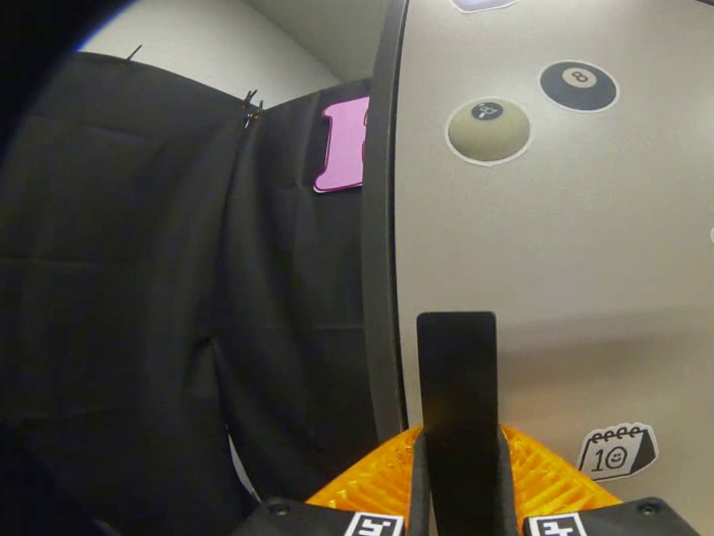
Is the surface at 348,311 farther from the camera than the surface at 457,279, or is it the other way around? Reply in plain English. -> My answer is the surface at 348,311.
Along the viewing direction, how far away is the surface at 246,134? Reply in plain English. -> Somewhere near 99.3cm.
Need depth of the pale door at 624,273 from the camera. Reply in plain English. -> Somewhere near 9.8cm.
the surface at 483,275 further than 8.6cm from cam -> Yes.
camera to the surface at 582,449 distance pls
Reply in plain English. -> Maybe 9.7cm.
